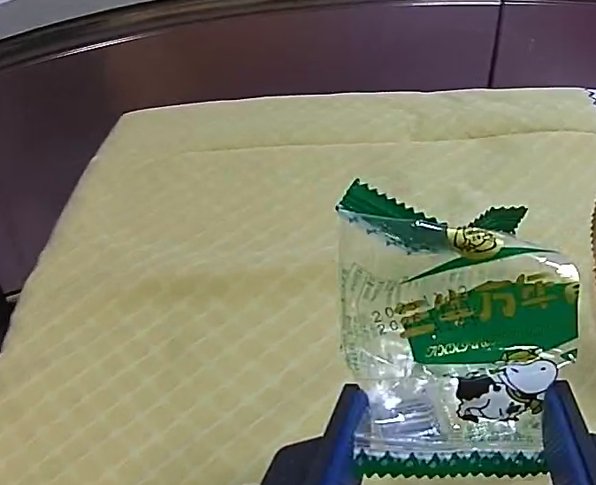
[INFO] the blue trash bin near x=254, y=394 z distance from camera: Blue trash bin not found.
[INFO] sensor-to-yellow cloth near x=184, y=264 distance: 25.6 centimetres.
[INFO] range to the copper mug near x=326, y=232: Not visible.
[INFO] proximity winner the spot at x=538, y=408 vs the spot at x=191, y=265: The spot at x=538, y=408.
